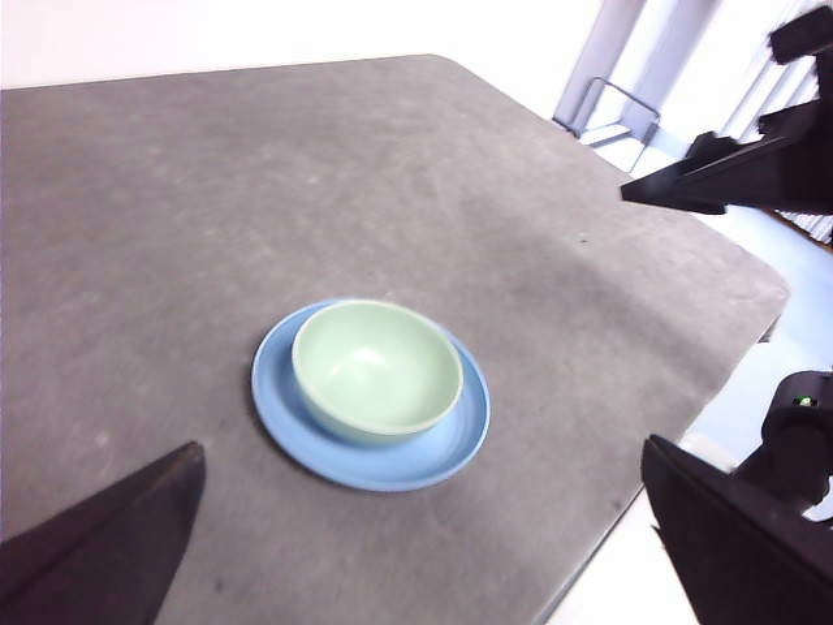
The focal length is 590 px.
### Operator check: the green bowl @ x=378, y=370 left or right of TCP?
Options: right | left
left

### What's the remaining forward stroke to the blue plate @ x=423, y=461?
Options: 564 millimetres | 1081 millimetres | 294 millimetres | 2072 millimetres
294 millimetres

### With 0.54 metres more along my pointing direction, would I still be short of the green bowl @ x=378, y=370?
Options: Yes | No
No

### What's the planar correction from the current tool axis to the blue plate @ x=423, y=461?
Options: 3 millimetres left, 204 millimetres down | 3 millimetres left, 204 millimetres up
3 millimetres left, 204 millimetres down

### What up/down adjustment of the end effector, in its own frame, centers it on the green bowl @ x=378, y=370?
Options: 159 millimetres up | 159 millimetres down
159 millimetres down

